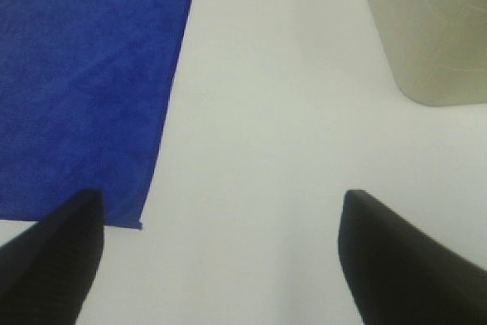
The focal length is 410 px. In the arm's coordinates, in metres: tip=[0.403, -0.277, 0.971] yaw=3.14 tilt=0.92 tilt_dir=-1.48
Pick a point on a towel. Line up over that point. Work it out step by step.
Towel: pixel (65, 68)
Going straight down, the gripper lands at: (251, 306)
Offset right in the picture ≈ -0.177 m
Offset up in the picture ≈ 0.224 m
Picture right, in the arm's axes = (cos(yaw), sin(yaw)) = (cos(3.14), sin(3.14)) = (-1.000, 0.002)
Picture up, in the arm's axes = (-sin(yaw), cos(yaw)) = (-0.002, -1.000)
Move = offset right * picture right + offset up * picture up = -0.177 * (-1.000, 0.002) + 0.224 * (-0.002, -1.000) = (0.177, -0.224) m
Goal = tip + move = (0.403, -0.277) + (0.177, -0.224) = (0.580, -0.501) m
Length of the move = sqrt(0.177^2 + (-0.224)^2) = 0.285 m
Already lined up (within 0.02 m)? 0.285 >= 0.02, so no
